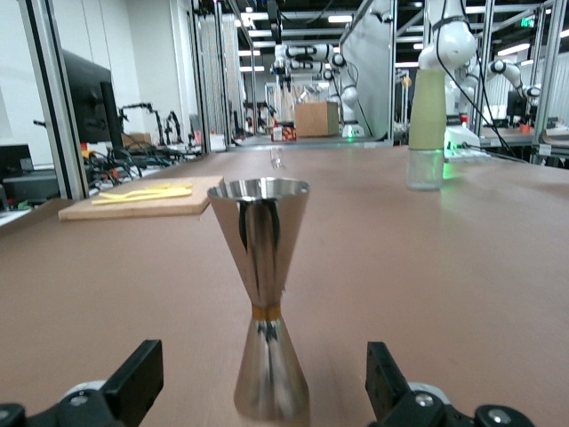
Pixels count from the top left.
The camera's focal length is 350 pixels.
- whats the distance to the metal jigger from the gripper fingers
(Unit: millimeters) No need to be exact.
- 69 millimeters.
